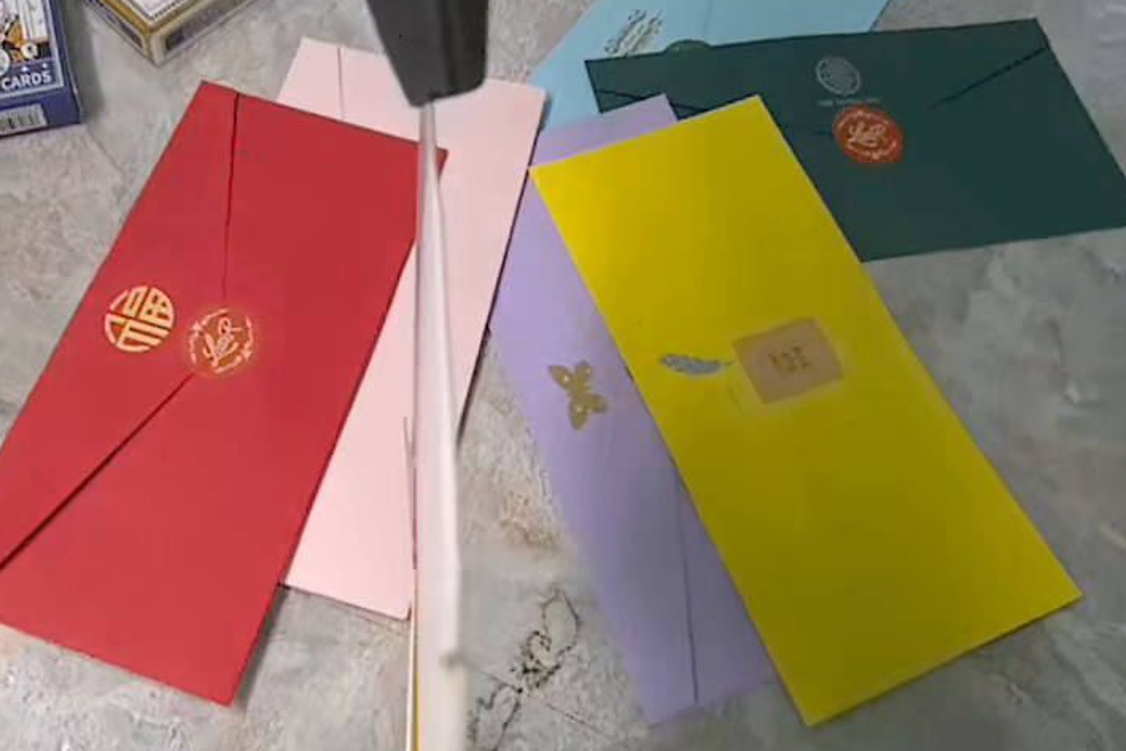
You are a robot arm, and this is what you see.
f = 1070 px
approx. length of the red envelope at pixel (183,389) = 21.6 cm
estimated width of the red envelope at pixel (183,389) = 10.8 cm
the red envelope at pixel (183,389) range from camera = 38.6 cm
